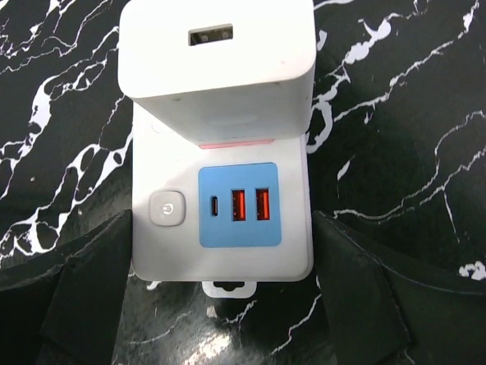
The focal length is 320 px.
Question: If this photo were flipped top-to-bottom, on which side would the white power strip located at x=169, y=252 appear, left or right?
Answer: left

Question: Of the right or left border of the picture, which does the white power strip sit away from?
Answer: right

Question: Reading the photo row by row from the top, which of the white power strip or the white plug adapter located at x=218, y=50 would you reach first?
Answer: the white plug adapter

